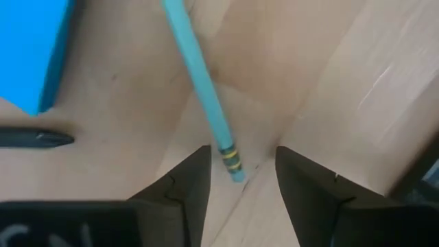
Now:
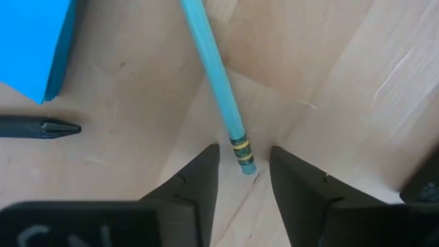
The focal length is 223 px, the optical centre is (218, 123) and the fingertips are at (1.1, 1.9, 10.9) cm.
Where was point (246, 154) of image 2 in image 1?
[235, 163]
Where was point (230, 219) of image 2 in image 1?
[222, 226]
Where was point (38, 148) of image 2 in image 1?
[35, 156]
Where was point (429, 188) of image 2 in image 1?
[412, 194]
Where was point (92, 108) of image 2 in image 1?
[85, 118]
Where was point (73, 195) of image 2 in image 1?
[67, 199]
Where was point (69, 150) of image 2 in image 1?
[65, 158]
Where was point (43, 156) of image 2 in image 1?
[40, 164]
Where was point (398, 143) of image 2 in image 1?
[384, 149]
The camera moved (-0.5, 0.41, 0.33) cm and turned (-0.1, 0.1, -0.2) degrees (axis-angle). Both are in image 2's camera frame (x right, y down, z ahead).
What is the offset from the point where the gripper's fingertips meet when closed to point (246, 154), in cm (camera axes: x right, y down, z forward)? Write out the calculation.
Same point in image 1: (235, 163)
Lens distortion: small
Corrected for the turn = (235, 163) rotated by (0.1, -0.1, 0.2) degrees = (234, 163)
Parallax in x = 234 - 246 = -12 px
Pixels from centre = 234 - 218 = 16 px
Depth = (focal length * move right - pixels from centre * move ahead) / parallax = (223 * (-0.5) - 16 * 0.33) / (-12) = (-111.5 - 5.28) / (-12) = -116.78 / (-12) = 9.7 cm
Right of the camera = (x - centre x) * depth / focal length = (246 - 218) * 9.7 / 223 = 1.2 cm
Down from the camera = (y - centre y) * depth / focal length = (154 - 123) * 9.7 / 223 = 1.3 cm
Offset = (right, down, depth) - fingertips = (1.2, 1.3, 9.7) - (1.1, 1.9, 10.9) = (0.1, -0.6, -1.2) cm
If I closed now, would that point be between the fingertips? yes
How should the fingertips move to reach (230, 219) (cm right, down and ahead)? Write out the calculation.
Same point in image 1: (222, 226)
Lens distortion: small
Corrected for the turn = (222, 226) rotated by (0.1, -0.1, 0.2) degrees = (221, 226)
Parallax in x = 221 - 230 = -9 px, too small to triangulate
Estimated depth ≈ 12.3 cm
Right of the camera = (x - centre x) * depth / focal length = (230 - 218) * 12.3 / 223 = 0.7 cm
Down from the camera = (y - centre y) * depth / focal length = (219 - 123) * 12.3 / 223 = 5.3 cm
Offset = (right, down, depth) - fingertips = (0.7, 5.3, 12.3) - (1.1, 1.9, 10.9) = (-0.4, 3.4, 1.4) cm
If I closed now, would that point be between the fingertips? no
